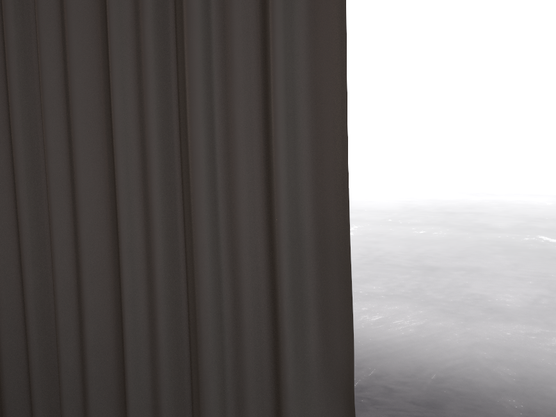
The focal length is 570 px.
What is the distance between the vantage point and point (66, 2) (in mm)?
715

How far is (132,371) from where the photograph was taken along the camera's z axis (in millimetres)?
772

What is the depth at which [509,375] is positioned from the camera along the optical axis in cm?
226

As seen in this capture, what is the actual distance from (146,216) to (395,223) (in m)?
4.65

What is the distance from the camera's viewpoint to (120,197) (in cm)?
73

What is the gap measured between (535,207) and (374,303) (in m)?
3.61

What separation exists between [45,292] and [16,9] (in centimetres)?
41

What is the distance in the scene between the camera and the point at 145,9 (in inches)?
27.1

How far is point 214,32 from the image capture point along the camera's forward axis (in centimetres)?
67

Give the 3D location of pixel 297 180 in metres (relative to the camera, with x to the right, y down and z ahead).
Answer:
(0.02, -0.03, 0.65)

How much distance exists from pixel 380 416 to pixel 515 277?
75.3 inches

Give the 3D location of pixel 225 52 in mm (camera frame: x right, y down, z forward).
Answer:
(-62, -186, 664)

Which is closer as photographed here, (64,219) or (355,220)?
(64,219)

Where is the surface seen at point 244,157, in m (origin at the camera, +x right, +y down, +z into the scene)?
(-0.04, -0.06, 0.68)

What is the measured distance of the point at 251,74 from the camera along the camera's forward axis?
0.66m

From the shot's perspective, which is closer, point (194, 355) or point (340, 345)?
point (340, 345)

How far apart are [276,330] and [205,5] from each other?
1.31ft

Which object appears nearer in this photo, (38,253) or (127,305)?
(127,305)

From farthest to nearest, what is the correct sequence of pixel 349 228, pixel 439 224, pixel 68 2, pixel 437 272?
pixel 439 224, pixel 437 272, pixel 68 2, pixel 349 228

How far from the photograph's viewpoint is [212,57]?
67 centimetres

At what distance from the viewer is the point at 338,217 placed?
0.64 m

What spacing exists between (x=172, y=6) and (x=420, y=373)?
1942mm

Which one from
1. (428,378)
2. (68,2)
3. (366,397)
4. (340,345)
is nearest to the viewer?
(340,345)
